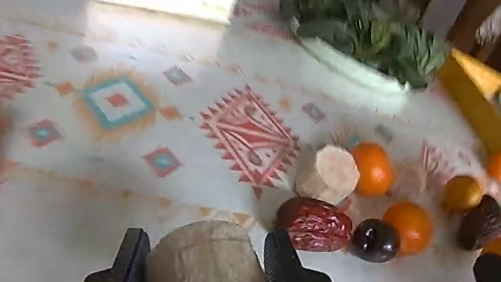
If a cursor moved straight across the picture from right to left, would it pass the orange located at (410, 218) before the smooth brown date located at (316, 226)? Yes
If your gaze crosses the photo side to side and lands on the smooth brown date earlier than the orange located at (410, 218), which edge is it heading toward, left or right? Right
